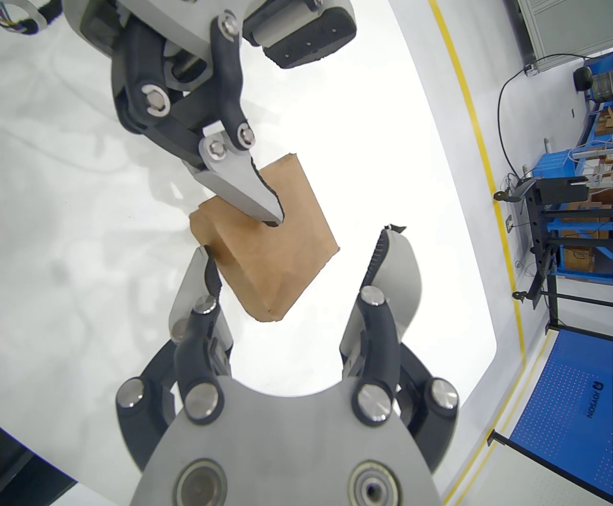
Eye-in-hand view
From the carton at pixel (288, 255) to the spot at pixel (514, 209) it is 255.8 centimeters.
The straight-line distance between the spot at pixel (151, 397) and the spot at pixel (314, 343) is 23.7 centimeters.
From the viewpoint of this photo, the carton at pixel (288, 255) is 14.5 centimeters away.
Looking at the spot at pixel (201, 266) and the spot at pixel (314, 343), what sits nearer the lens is the spot at pixel (201, 266).
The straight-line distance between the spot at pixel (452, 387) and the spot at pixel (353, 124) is 28.2 centimeters.
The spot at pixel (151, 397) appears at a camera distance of 6.9 centimeters.
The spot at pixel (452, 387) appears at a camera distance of 6.7 centimeters.
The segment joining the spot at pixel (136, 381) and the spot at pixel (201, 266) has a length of 5.2 centimeters.
